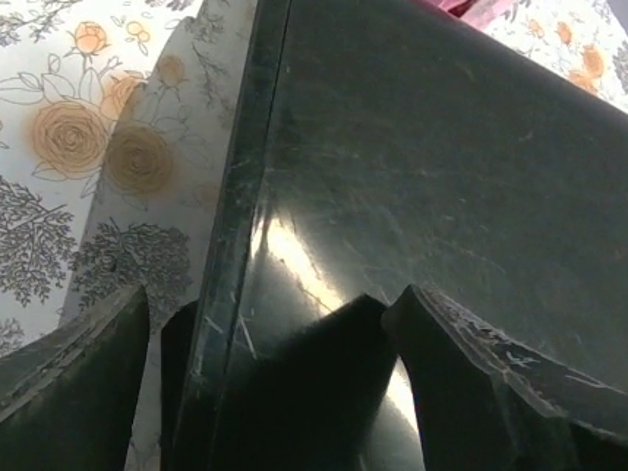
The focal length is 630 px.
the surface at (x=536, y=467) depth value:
75 mm
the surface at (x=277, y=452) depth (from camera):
132 mm
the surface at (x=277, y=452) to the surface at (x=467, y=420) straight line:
47 mm
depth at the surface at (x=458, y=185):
176 mm
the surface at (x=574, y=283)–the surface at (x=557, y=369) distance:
103 mm
